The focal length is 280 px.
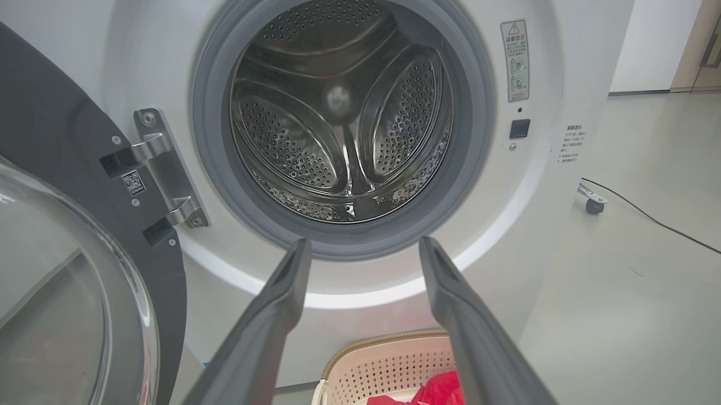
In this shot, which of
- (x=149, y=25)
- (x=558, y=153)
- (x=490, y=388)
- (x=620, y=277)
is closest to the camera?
(x=490, y=388)

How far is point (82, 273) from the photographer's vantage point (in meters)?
0.18

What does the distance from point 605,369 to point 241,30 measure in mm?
744

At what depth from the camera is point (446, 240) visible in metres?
0.37

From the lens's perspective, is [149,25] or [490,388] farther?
[149,25]

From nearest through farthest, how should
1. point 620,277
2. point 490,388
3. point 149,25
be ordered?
1. point 490,388
2. point 149,25
3. point 620,277

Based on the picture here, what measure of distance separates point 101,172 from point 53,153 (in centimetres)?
3.3

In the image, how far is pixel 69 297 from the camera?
0.17 m

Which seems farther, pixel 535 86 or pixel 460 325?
pixel 535 86

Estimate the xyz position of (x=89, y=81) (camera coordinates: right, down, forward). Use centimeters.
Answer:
(-22.5, -9.6, 21.9)

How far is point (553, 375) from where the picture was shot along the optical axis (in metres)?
0.47

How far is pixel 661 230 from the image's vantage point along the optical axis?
807mm

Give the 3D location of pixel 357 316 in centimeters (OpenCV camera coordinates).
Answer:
(-0.4, 17.1, 39.4)

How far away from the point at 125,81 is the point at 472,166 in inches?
13.71

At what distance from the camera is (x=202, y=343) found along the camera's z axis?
390mm

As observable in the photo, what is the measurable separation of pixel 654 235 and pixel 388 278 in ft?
3.03

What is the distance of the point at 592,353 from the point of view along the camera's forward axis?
19.81 inches

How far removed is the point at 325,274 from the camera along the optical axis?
1.233 ft

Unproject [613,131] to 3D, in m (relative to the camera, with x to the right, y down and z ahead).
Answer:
(1.531, -0.397, 1.625)

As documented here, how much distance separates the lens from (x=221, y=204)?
30.9 centimetres

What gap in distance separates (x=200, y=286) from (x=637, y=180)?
60.83 inches

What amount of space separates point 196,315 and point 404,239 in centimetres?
29.3

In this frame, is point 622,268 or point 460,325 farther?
point 622,268
